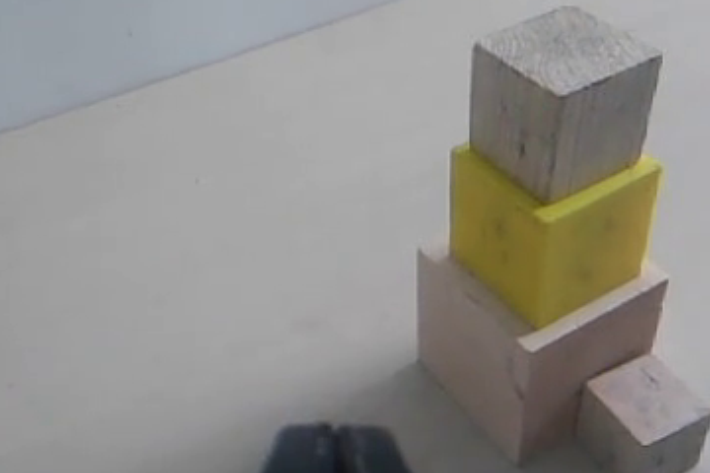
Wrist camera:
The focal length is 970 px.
Which direction, left or right, would you tug the large pale wood cube at <563, 91> to get it farther from the middle of the image?
right
When a scanner sweeps this picture from top to bottom, does it reach the yellow cube at <549, 259> later than the large pale wood cube at <563, 91>?
yes
